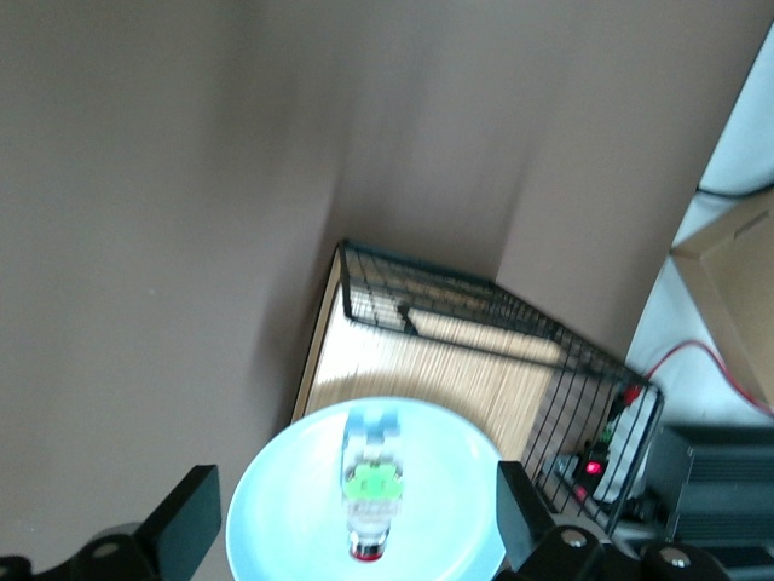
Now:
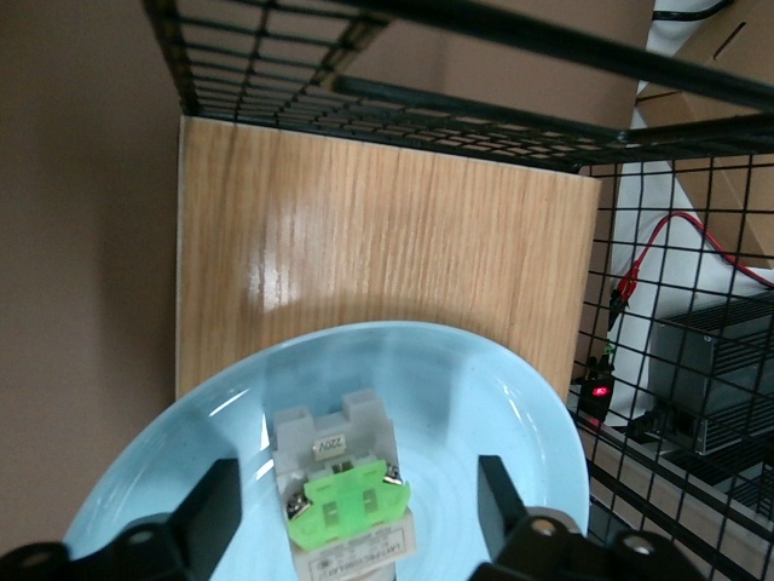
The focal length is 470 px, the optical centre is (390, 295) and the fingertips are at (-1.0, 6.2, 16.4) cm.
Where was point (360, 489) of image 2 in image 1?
[380, 478]
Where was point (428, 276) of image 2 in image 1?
[443, 380]
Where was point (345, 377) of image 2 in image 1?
[388, 421]
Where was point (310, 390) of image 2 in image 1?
[369, 424]
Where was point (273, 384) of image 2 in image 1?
[352, 417]
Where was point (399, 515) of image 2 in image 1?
[398, 496]
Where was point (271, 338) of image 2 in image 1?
[355, 396]
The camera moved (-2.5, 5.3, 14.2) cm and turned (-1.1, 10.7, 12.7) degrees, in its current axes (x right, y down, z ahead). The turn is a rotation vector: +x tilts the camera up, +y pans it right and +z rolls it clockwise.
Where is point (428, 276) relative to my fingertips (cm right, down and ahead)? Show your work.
Match in image 1: (443, 380)
Lens distortion: small
Without the rotation = (443, 380) rotated by (1.1, -10.7, -12.7) degrees = (372, 366)
Shift in y = 366 - 276 = 90 px
Pixels from centre = 366 - 295 = 71 px
Depth = (focal length * move down - pixels from centre * move ahead) / shift = (470 * 5.3 - 71 * 14.2) / 90 = (2491 - 1008.2) / 90 = 1482.8 / 90 = 16.5 cm
Right of the camera = (x - centre x) * depth / focal length = (428 - 390) * 16.5 / 470 = 1.3 cm
Down from the camera = (y - centre y) * depth / focal length = (276 - 295) * 16.5 / 470 = -0.7 cm
Offset = (right, down, depth) - fingertips = (1.3, -0.7, 16.5) - (-1.0, 6.2, 16.4) = (2.3, -6.9, 0.1) cm
Between the fingers? no
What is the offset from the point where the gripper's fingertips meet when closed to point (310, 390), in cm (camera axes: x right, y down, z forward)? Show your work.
Match in image 1: (369, 424)
Lens distortion: small
Without the rotation = (369, 424) rotated by (1.1, -10.7, -12.7) degrees = (309, 428)
Shift in y = 428 - 390 = 38 px
Pixels from centre = 428 - 295 = 133 px
Depth = (focal length * move down - pixels from centre * move ahead) / shift = (470 * 5.3 - 133 * 14.2) / 38 = (2491 - 1888.6) / 38 = 602.4 / 38 = 15.9 cm
Right of the camera = (x - centre x) * depth / focal length = (310 - 390) * 15.9 / 470 = -2.7 cm
Down from the camera = (y - centre y) * depth / focal length = (390 - 295) * 15.9 / 470 = 3.2 cm
Offset = (right, down, depth) - fingertips = (-2.7, 3.2, 15.9) - (-1.0, 6.2, 16.4) = (-1.7, -3.0, -0.5) cm
Between the fingers? no
